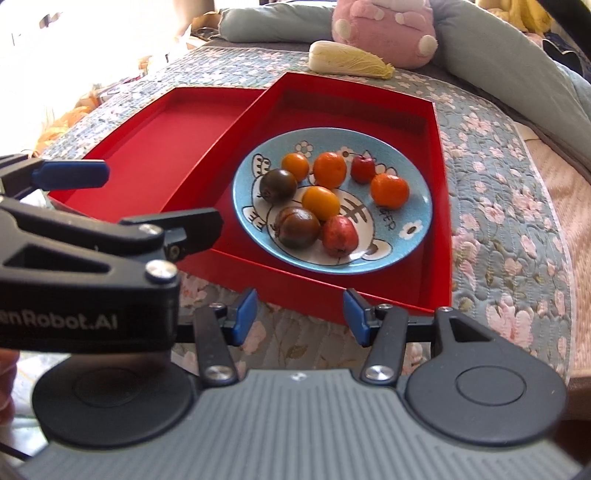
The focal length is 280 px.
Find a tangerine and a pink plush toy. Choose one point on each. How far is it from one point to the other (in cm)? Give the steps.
Tangerine: pixel (390, 190), depth ≈ 26.5 cm
Pink plush toy: pixel (397, 30), depth ≈ 56.2 cm
Offset across the image ≈ 51.6 cm
Depth offset = 56.2 - 26.5 = 29.7 cm
Straight-line distance = √(offset across the image² + depth offset²) = √(51.6² + 29.7²) = 59.5 cm
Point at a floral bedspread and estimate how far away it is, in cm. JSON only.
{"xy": [513, 282], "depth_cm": 23.2}
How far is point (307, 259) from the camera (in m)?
0.240
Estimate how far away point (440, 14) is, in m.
0.589
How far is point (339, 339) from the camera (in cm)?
21.5
